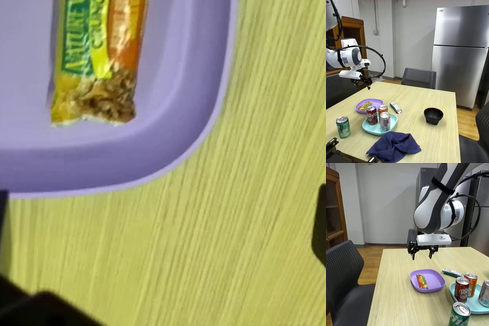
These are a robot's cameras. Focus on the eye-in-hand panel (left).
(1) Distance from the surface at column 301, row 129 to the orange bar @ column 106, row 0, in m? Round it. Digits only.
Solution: 0.15
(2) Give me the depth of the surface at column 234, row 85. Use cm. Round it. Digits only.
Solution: 33
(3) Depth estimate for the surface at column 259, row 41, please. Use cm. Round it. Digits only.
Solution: 32
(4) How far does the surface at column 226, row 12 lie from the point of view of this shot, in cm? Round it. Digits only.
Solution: 27
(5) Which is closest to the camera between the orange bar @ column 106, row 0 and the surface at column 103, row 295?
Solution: orange bar @ column 106, row 0
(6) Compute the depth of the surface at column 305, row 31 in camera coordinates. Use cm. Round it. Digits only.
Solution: 32
